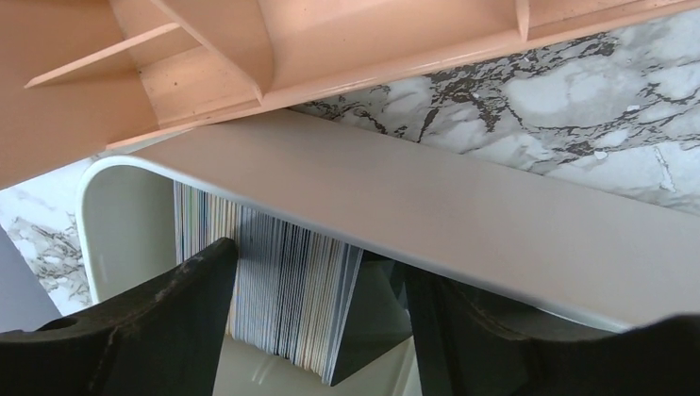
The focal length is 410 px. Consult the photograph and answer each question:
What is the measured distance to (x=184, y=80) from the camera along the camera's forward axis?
0.177 metres

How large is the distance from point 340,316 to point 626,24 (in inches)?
4.60

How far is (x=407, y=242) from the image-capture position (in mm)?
99

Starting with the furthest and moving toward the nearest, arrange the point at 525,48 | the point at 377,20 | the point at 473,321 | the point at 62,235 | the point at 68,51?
the point at 62,235, the point at 68,51, the point at 377,20, the point at 525,48, the point at 473,321

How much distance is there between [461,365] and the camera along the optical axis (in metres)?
0.085

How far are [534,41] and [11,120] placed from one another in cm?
16.3

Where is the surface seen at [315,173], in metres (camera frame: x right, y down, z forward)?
(-0.010, -0.008, 0.124)

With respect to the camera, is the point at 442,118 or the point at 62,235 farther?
the point at 62,235

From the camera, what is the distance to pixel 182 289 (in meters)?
0.095

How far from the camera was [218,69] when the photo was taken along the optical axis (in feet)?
0.554

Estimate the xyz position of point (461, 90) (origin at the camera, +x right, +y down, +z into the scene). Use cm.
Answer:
(4.1, -3.9, 14.9)

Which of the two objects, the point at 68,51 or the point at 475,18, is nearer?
the point at 475,18

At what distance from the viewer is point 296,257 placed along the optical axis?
0.140m

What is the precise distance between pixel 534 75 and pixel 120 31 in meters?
0.171

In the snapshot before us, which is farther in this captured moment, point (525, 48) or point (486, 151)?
point (486, 151)

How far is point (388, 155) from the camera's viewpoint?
0.146 m

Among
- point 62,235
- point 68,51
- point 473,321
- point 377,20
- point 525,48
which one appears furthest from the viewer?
point 62,235

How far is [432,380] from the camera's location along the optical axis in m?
0.109

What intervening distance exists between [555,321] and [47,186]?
304mm

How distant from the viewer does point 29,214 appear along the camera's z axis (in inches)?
11.22

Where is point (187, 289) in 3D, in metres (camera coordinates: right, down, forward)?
(-0.039, 0.022, 0.097)

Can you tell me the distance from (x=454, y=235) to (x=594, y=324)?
0.036 meters

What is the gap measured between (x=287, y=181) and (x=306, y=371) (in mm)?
90
